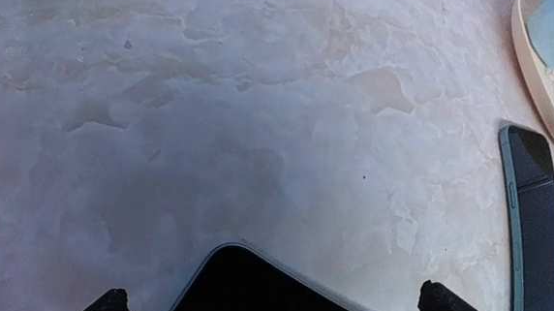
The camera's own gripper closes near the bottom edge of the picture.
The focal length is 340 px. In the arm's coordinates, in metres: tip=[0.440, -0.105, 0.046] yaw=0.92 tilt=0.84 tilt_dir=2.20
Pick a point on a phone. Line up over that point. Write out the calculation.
Phone: at (526, 154)
Spot straight below the gripper: (249, 297)
Error right in the picture ≈ 0.201 m
Error up in the picture ≈ 0.068 m
Picture right, in the arm's axes = (cos(yaw), sin(yaw)) = (cos(0.92), sin(0.92)) = (0.606, 0.796)
Picture up, in the arm's axes = (-sin(yaw), cos(yaw)) = (-0.796, 0.606)
Move = error right × picture right + error up × picture up = 0.201 × (0.606, 0.796) + 0.068 × (-0.796, 0.606) = (0.068, 0.201) m
Target = tip + move = (0.440, -0.105) + (0.068, 0.201) = (0.508, 0.096) m
Length of the move = √(0.068² + 0.201²) = 0.212 m
Lined up already (within 0.02 m)? 0.212 ≥ 0.02, so no
